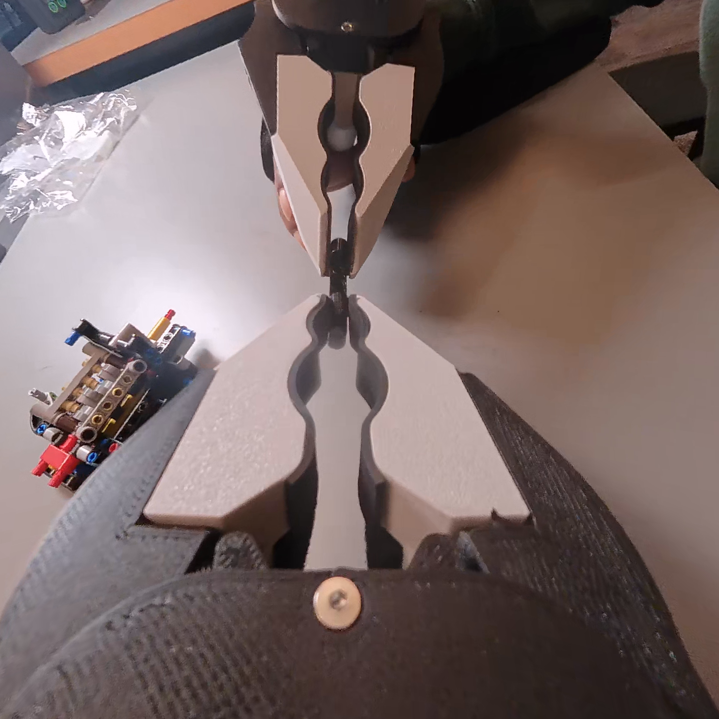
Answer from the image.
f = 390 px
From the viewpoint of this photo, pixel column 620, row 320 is 19 cm away.
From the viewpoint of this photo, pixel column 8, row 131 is 48 cm away.
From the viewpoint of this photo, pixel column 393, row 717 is 4 cm away.
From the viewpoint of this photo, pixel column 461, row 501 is 7 cm away.
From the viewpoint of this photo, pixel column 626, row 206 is 22 cm away.
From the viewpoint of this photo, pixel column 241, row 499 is 7 cm away.
